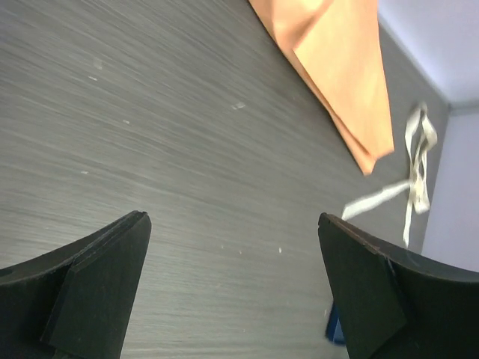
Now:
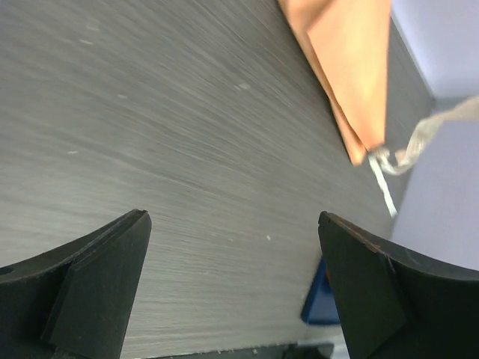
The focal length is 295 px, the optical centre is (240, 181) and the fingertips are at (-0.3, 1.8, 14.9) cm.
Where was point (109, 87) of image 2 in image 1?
[114, 115]
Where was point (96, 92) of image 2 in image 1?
[102, 119]
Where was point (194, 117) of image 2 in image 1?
[195, 137]
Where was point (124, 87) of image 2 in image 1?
[128, 114]
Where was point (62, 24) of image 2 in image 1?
[72, 65]
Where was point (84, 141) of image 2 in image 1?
[94, 162]
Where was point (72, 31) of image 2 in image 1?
[81, 70]
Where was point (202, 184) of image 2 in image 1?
[208, 198]
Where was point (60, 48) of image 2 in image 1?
[70, 84]
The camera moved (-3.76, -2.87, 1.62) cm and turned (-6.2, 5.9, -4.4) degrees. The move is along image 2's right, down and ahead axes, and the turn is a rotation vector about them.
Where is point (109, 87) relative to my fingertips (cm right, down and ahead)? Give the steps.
In image 1: (114, 115)
Lens distortion: small
With the camera's turn undone = (114, 115) rotated by (6.2, -5.9, 4.4) degrees = (79, 64)
Shift in x = 79 - 109 = -30 px
Pixels from centre = 79 - 240 = -161 px
Depth = (focal length * move right - pixels from centre * move ahead) / shift = (295 * (-3.76) - (-161) * 1.62) / (-30) = (-1109.2 - (-260.82)) / (-30) = -848.38 / (-30) = 28.3 cm
Right of the camera ≈ -12.7 cm
Down from the camera ≈ -9.1 cm
Offset = (right, down, depth) - fingertips = (-12.7, -9.1, 28.3) - (-0.3, 1.8, 14.9) = (-12.4, -10.9, 13.4) cm
Between the fingers? no
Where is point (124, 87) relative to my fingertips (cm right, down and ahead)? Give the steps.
In image 1: (128, 114)
Lens distortion: small
With the camera's turn undone = (128, 114) rotated by (6.2, -5.9, 4.4) degrees = (94, 65)
Shift in x = 94 - 124 = -30 px
Pixels from centre = 94 - 240 = -146 px
Depth = (focal length * move right - pixels from centre * move ahead) / shift = (295 * (-3.76) - (-146) * 1.62) / (-30) = (-1109.2 - (-236.52)) / (-30) = -872.68 / (-30) = 29.1 cm
Right of the camera = (x - centre x) * depth / focal length = (124 - 240) * 29.1 / 295 = -11.4 cm
Down from the camera = (y - centre y) * depth / focal length = (87 - 181) * 29.1 / 295 = -9.3 cm
Offset = (right, down, depth) - fingertips = (-11.4, -9.3, 29.1) - (-0.3, 1.8, 14.9) = (-11.1, -11.1, 14.2) cm
Between the fingers? no
